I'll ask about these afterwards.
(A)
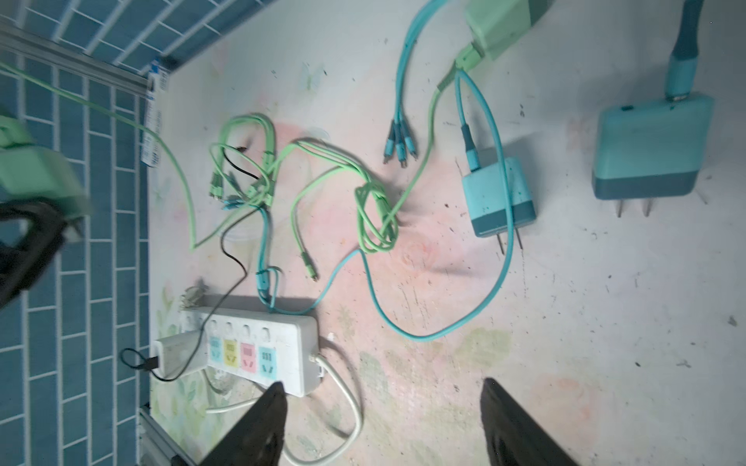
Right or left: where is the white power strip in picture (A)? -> left
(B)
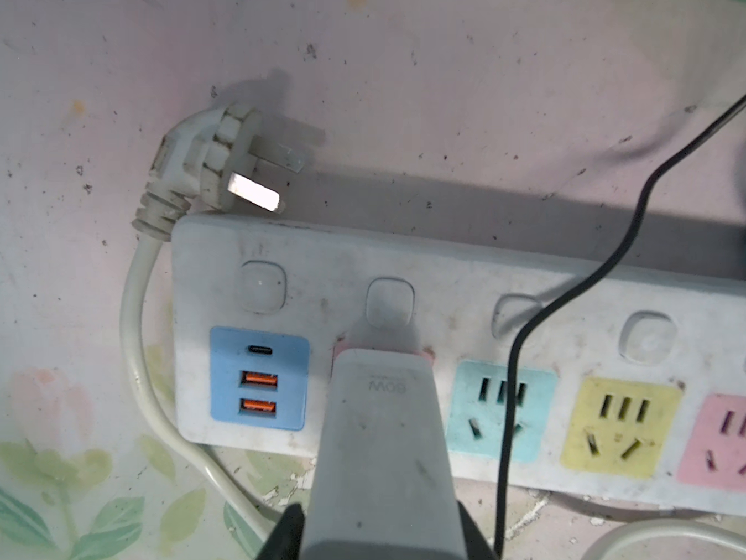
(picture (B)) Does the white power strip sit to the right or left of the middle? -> right
